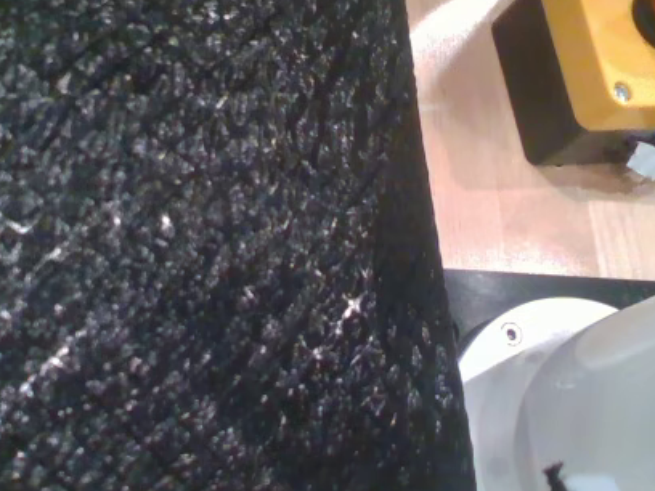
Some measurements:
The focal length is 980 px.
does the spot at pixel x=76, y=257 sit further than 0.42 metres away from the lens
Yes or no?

No.

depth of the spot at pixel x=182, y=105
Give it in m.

0.252

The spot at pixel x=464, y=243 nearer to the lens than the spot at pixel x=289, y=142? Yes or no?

No.

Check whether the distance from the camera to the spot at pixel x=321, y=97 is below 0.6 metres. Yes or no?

Yes.

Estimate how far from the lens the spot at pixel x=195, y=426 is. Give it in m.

0.220

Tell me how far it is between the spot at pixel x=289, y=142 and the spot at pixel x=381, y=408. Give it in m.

0.074

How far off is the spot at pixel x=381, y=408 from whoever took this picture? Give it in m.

0.241

